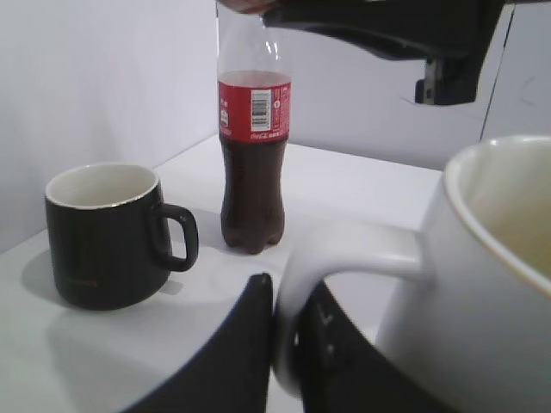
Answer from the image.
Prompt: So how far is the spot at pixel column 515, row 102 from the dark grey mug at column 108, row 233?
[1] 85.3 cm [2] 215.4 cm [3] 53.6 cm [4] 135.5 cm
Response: 3

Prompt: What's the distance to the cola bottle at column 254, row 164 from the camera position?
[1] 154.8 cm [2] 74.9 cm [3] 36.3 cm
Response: 3

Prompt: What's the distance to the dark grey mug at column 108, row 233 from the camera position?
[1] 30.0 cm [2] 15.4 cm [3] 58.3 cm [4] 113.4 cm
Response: 1

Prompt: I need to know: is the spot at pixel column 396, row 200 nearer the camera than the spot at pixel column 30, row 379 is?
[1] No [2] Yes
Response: 1

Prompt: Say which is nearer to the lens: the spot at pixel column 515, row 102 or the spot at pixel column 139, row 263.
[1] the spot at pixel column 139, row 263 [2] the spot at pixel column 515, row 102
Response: 1

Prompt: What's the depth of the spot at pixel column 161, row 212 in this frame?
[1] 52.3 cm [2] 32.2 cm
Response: 2

